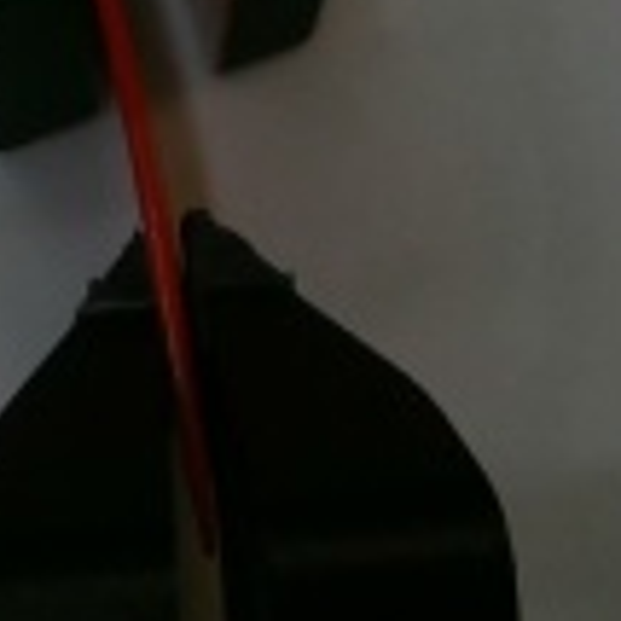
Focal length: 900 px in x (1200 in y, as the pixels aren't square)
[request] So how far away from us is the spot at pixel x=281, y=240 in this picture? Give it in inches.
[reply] 6 inches
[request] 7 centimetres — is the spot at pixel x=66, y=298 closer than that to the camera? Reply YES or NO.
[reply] NO
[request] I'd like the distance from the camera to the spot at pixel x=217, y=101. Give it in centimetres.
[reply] 15 centimetres
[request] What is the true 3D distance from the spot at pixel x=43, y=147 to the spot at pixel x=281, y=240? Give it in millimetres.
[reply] 41 millimetres
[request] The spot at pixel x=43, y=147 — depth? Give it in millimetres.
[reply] 142 millimetres
